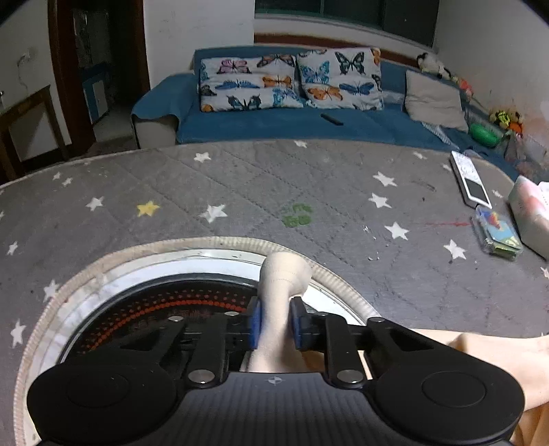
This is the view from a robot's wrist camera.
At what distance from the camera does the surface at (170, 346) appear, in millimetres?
roughly 72 millimetres
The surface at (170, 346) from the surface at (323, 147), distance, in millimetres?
roughly 328 millimetres
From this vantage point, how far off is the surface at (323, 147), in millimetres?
roughly 337 millimetres
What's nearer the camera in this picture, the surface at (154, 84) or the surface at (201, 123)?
the surface at (201, 123)
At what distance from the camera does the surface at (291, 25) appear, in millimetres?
roughly 1591 millimetres
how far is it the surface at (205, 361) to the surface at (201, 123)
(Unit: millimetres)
roughly 1291 millimetres
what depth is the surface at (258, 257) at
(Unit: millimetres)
roughly 204 millimetres
